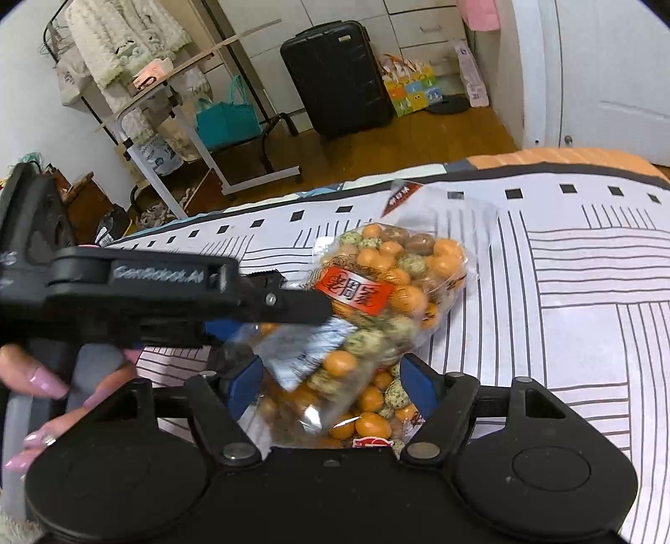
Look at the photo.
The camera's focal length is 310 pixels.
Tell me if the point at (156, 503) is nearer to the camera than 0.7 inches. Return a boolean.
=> False
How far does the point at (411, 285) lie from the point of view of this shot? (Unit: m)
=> 0.146 meters.
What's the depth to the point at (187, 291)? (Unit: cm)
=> 10.7 centimeters.
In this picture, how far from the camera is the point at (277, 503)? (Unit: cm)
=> 4.4 centimeters.
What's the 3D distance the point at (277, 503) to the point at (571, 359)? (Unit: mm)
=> 172 millimeters.
